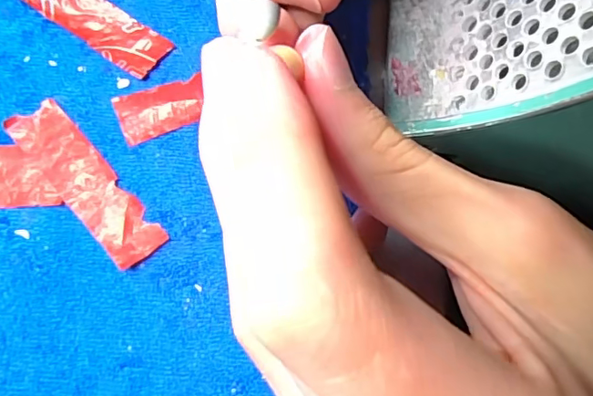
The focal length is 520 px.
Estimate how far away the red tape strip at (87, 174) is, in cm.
15.2
